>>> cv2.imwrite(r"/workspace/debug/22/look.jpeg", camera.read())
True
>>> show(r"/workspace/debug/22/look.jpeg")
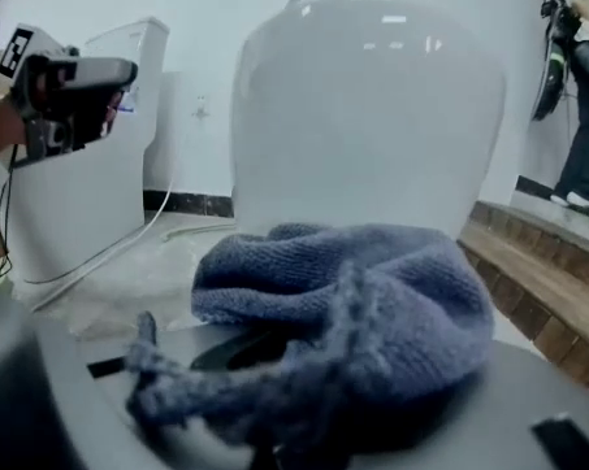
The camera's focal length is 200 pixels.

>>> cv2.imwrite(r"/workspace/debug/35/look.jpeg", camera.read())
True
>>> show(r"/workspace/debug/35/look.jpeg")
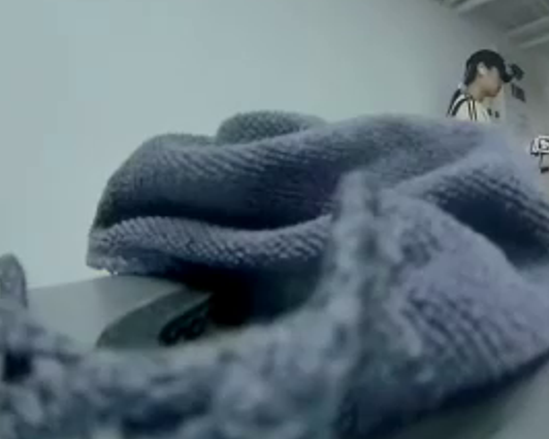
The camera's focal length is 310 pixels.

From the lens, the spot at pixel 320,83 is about 1157 millimeters away.
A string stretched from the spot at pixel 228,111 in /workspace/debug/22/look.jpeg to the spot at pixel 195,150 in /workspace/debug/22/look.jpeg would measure 197 millimeters.
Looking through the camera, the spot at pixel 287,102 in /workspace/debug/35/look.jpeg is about 1103 millimeters away.
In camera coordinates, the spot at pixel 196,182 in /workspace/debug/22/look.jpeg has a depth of 758 millimeters.
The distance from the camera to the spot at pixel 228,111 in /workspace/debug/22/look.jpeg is 640 millimeters.
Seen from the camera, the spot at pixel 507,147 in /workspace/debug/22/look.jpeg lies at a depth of 596 millimeters.
